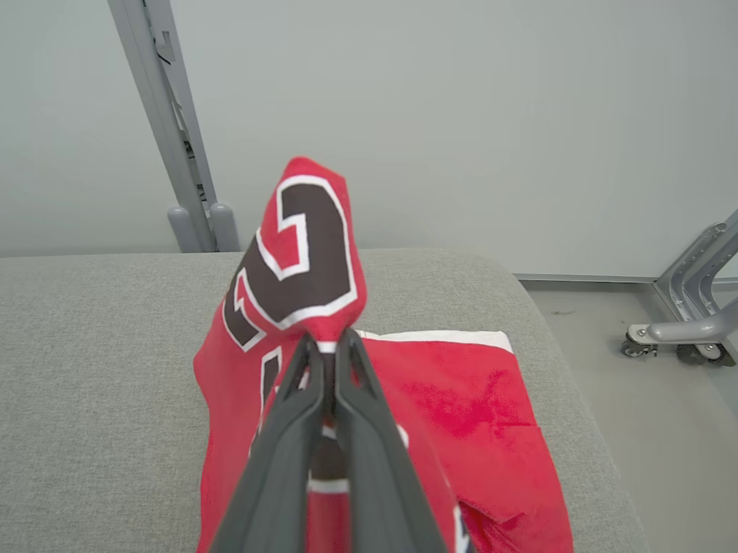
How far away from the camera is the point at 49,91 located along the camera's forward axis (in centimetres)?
48.8

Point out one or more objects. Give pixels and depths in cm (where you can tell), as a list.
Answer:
- floor (679, 430)
- grey couch (26, 384): 26.9 cm
- grey post (171, 130): 55.4 cm
- red jersey (302, 246)
- pale wall (487, 115): 58.9 cm

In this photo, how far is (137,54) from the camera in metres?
0.48

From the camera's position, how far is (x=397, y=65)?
530 millimetres

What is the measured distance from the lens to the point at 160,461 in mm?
247

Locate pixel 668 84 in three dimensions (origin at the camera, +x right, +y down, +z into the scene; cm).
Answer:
(40.8, -26.3, 57.4)

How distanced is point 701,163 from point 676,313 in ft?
1.22

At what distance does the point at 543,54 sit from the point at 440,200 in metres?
0.24

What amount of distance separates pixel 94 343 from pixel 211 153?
383 mm

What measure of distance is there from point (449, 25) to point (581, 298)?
2.267ft

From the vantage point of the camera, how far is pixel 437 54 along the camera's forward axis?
20.72 inches

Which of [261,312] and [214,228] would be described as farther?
[214,228]

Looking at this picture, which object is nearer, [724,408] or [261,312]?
[261,312]

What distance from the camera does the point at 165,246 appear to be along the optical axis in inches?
27.84

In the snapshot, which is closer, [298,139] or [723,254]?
[298,139]

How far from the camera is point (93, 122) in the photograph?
20.74 inches

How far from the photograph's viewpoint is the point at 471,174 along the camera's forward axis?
2.163 feet

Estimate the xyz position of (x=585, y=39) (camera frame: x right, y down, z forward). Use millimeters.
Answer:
(271, -299, 527)
